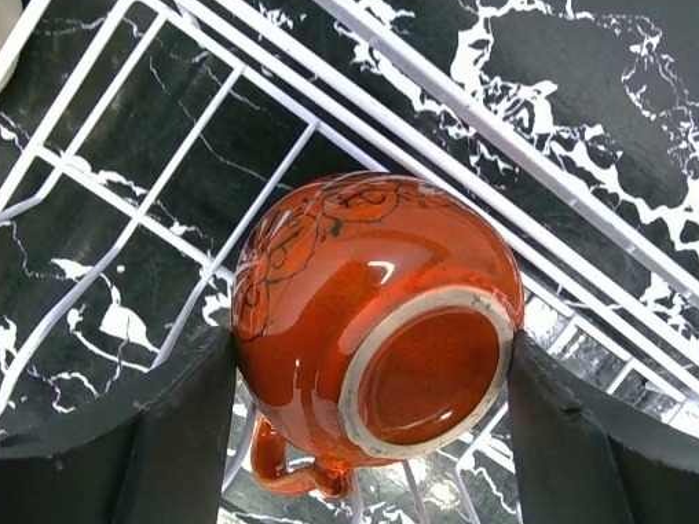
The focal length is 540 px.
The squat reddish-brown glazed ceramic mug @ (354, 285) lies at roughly 12 cm from the camera.
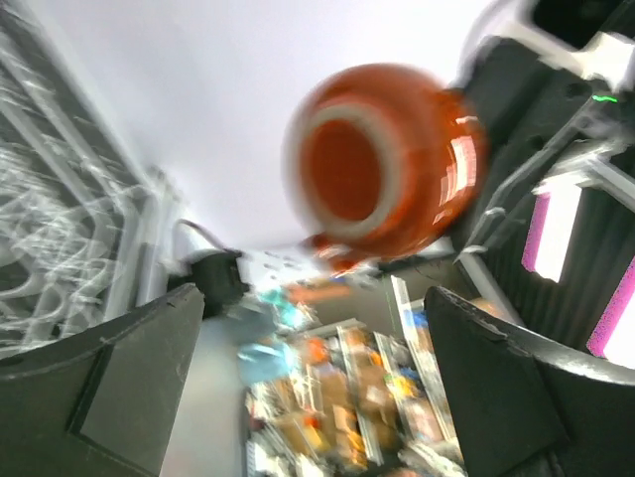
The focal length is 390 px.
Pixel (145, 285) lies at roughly 57 cm from the camera.
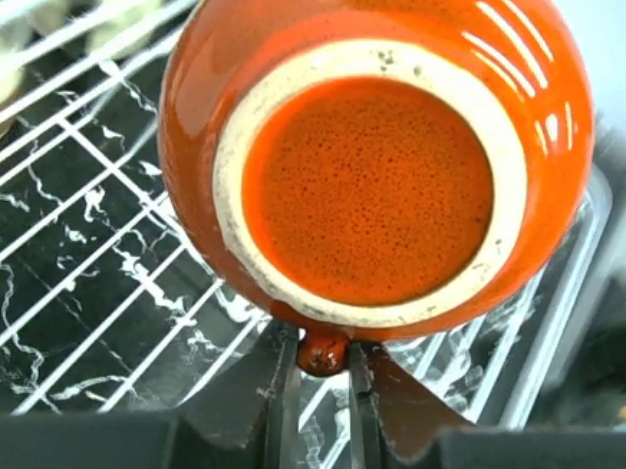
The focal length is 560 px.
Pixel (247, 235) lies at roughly 10 cm from the camera.
